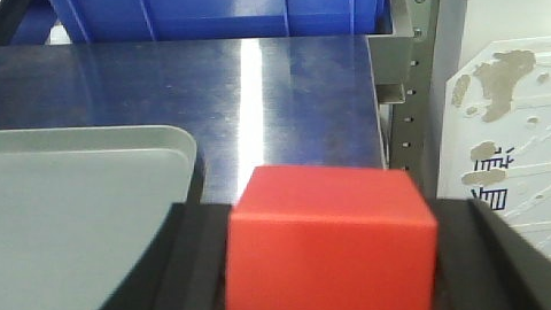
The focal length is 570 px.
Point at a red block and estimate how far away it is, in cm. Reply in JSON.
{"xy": [331, 248], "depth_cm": 8.7}
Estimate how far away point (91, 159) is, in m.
0.429
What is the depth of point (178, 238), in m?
0.096
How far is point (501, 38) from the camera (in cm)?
83.7
